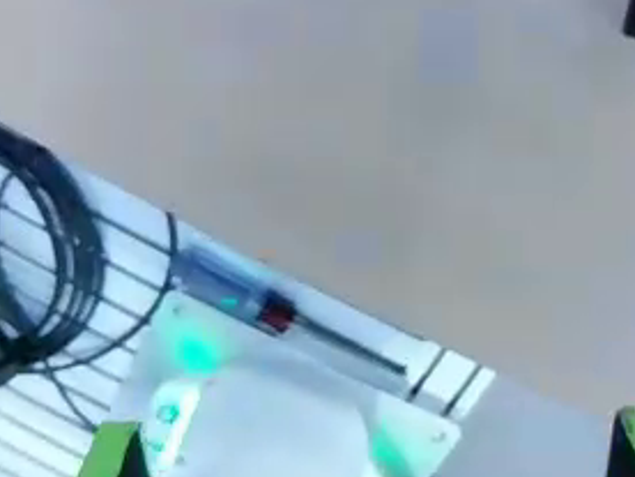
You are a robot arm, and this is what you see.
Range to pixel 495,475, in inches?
Approx. 61.6 in

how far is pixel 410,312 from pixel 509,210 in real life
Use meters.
Approx. 0.073 m

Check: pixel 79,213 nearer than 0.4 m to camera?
No

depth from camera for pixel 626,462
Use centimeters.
Approx. 12.0 cm

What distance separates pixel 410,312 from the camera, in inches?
Approx. 16.5 in

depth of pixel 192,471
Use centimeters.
Approx. 50.7 cm

